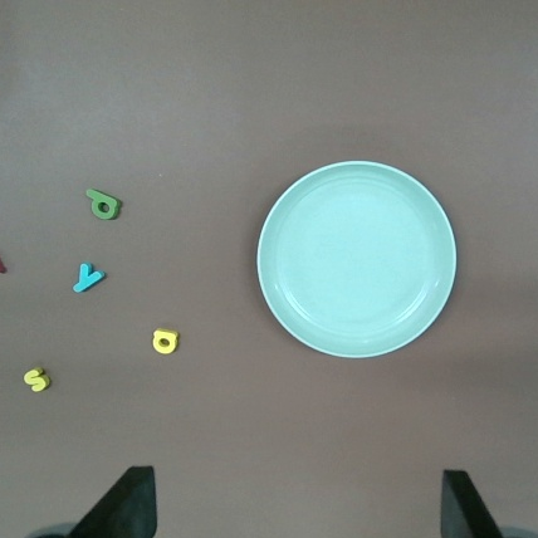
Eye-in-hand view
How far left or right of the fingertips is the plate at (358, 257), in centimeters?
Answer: Right 3.9cm.
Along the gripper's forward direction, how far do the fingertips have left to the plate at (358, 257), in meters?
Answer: ~0.352m.
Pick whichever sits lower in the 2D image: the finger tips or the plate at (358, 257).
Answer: The finger tips.
